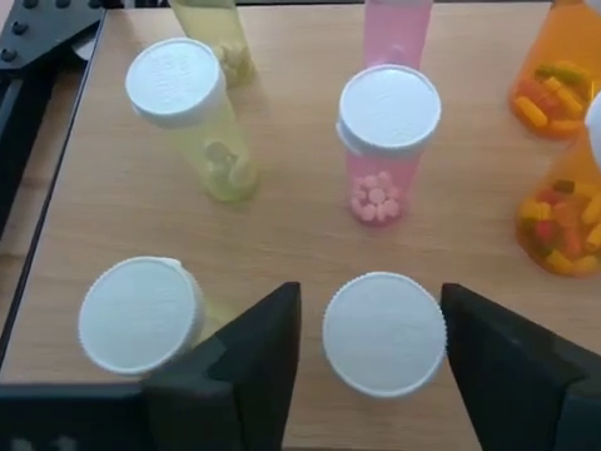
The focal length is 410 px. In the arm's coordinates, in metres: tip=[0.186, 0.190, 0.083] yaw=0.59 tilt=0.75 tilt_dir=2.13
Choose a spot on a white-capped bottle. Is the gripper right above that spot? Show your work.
White-capped bottle: at (383, 333)
Where the gripper would land: (372, 300)
Offset right in the image ≈ -0.001 m
Offset up in the image ≈ -0.012 m
Image right, in the arm's axes = (cos(yaw), sin(yaw)) = (cos(0.59), sin(0.59)) = (0.831, 0.556)
Image up, in the arm's axes = (-sin(yaw), cos(yaw)) = (-0.556, 0.831)
Move = offset right · image right + offset up · image up = -0.001 · (0.831, 0.556) + (-0.012) · (-0.556, 0.831) = (0.006, -0.011) m
Target = tip + move = (0.186, 0.190) + (0.006, -0.011) = (0.192, 0.179) m
Distance to move = √(0.006² + (-0.011)²) = 0.013 m
Lined up (within 0.02 m)? 0.013 < 0.02, so yes
